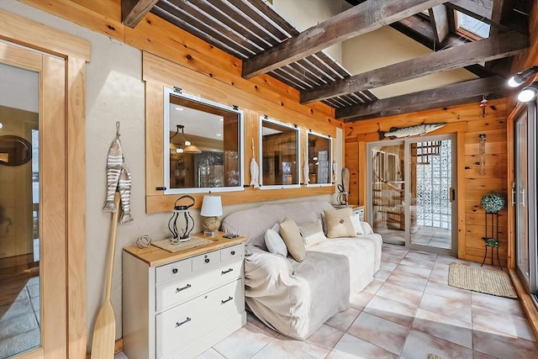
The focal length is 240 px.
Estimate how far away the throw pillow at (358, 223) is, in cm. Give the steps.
Endpoints: (354, 212), (360, 234)
Physical size ≈ 34.1 cm
Size in pixels = √((360 − 354)² + (234 − 212)²) = 23 px
Distance from the camera = focal length × physical size ÷ size in pixels = 240 × 34.1 ÷ 23 = 355.8 cm
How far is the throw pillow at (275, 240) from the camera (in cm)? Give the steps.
Endpoints: (275, 223), (286, 257)
Physical size ≈ 37.7 cm
Size in pixels = √((286 − 275)² + (257 − 223)²) = 36 px
Distance from the camera = focal length × physical size ÷ size in pixels = 240 × 37.7 ÷ 36 = 251.3 cm
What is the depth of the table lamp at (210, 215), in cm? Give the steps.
Endpoints: (214, 194), (208, 236)
Physical size ≈ 40.1 cm
Size in pixels = √((214 − 208)² + (236 − 194)²) = 42 px
Distance from the camera = focal length × physical size ÷ size in pixels = 240 × 40.1 ÷ 42 = 229.1 cm
